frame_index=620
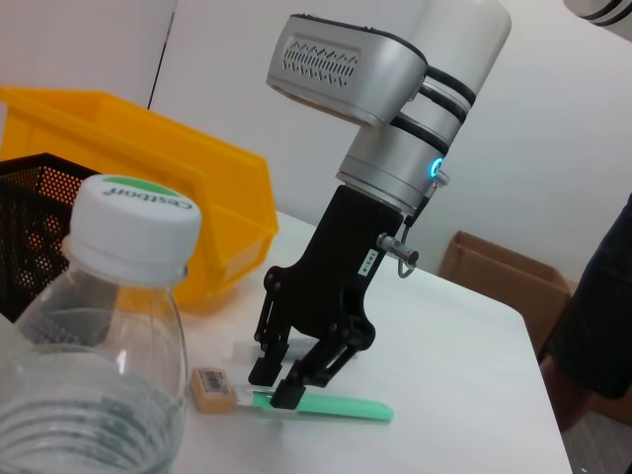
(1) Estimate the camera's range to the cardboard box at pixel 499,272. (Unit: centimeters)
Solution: 275.8
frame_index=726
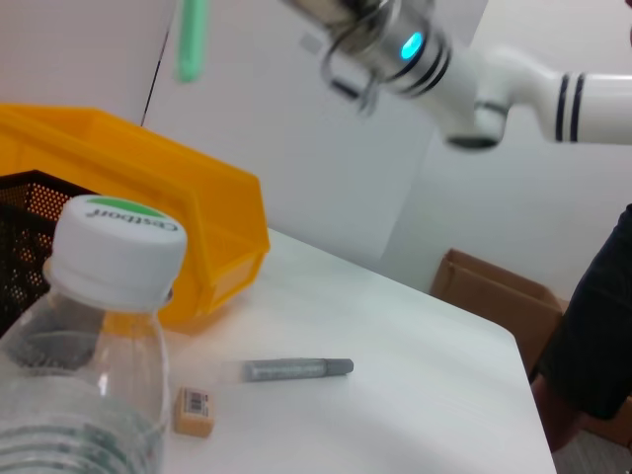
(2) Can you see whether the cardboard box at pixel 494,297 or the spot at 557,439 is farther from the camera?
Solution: cardboard box at pixel 494,297
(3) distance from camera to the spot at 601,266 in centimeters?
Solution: 119.6
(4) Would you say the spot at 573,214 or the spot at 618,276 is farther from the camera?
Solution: spot at 573,214
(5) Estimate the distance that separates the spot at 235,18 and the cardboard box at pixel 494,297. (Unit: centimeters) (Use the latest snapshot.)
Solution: 222.0
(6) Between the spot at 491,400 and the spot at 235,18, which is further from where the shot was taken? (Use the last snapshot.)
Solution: spot at 235,18
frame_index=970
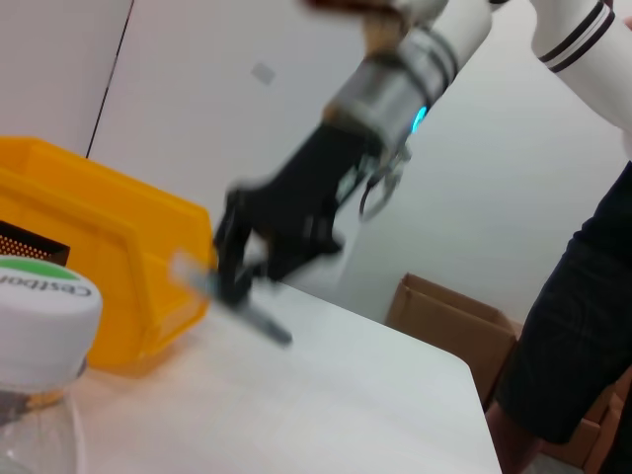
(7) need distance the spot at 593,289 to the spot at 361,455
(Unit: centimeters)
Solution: 84.3
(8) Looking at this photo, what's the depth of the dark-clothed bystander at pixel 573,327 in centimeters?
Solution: 116.5
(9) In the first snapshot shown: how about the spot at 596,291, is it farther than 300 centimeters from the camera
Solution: no
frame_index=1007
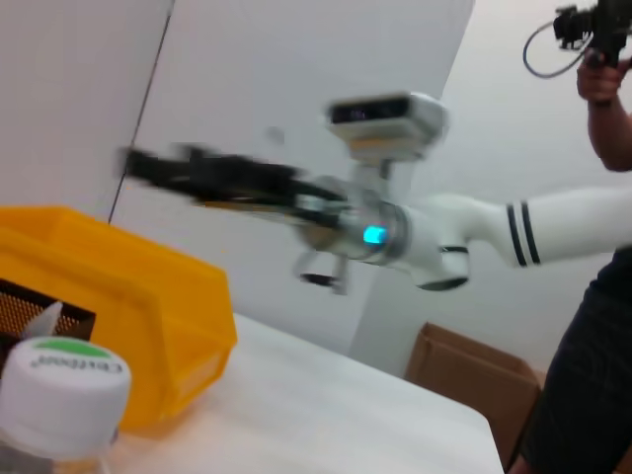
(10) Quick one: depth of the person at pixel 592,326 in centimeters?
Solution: 118.6
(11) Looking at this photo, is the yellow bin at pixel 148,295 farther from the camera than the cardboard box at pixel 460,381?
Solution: no
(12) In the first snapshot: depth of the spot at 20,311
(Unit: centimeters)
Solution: 34.9
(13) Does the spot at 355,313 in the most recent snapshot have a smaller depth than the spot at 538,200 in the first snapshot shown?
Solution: yes
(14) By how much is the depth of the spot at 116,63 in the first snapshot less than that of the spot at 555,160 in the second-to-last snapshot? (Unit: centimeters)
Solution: 226.5
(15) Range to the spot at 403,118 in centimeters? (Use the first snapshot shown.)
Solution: 34.7
